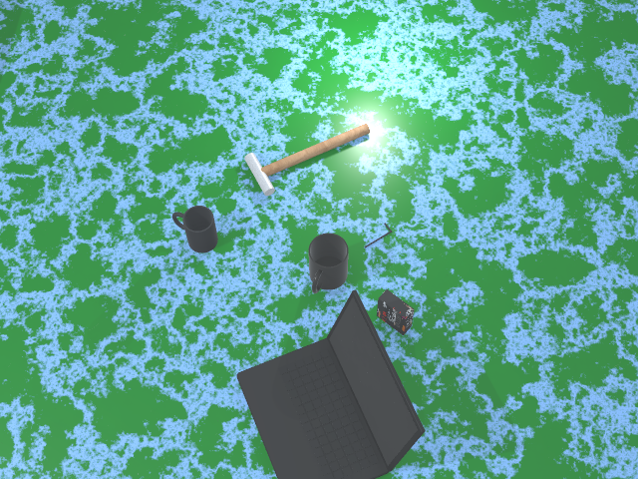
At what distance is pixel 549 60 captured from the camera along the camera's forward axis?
244.7 centimetres

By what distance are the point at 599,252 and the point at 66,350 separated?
1.184 m

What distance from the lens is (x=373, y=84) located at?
241.6cm

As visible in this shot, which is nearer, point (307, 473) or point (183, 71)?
point (307, 473)

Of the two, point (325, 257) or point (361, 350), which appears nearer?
point (361, 350)

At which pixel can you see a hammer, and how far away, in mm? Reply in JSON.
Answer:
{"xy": [299, 157], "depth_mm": 2284}

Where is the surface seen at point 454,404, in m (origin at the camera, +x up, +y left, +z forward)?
(-0.339, -0.278, 2.013)

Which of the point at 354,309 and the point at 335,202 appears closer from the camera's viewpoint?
the point at 354,309

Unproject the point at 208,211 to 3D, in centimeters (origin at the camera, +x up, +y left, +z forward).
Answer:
(6.2, 24.1, 213.9)

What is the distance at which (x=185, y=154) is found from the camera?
2320 mm

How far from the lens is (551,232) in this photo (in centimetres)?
220.9

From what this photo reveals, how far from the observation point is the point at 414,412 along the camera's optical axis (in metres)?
1.805

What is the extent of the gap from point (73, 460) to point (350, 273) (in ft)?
2.296

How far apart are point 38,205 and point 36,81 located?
36.2 cm

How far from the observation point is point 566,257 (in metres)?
2.176

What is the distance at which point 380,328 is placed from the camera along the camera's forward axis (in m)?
2.097

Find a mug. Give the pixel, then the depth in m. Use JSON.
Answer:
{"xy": [328, 255], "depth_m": 2.177}

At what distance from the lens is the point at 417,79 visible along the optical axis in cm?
242.2

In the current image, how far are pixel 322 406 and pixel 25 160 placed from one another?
3.060 ft
